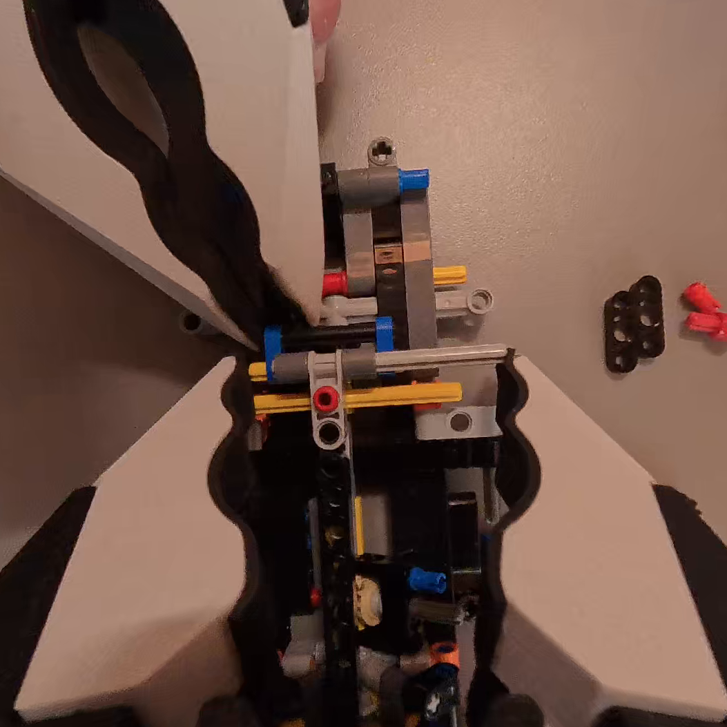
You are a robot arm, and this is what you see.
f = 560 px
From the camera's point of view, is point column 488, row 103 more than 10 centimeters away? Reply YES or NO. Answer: YES
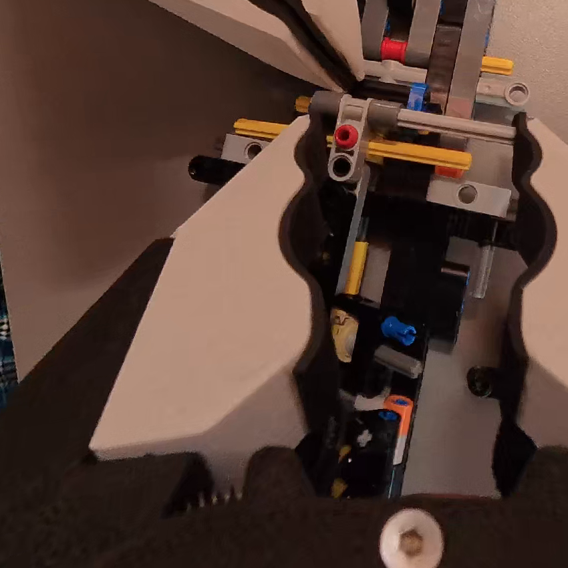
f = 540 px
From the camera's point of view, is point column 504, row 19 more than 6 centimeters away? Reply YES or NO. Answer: YES
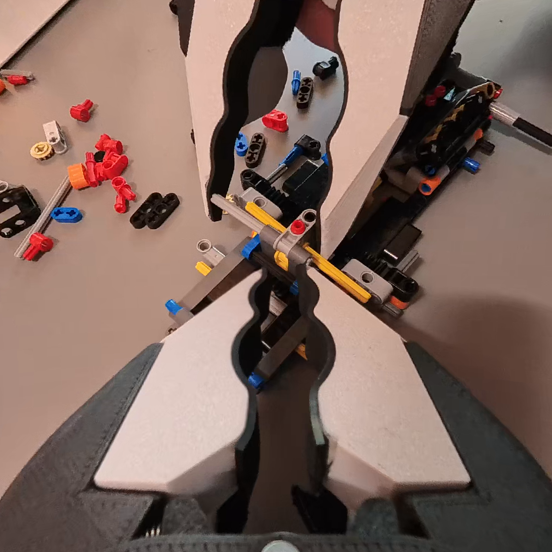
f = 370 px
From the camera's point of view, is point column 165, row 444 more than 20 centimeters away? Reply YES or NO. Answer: NO
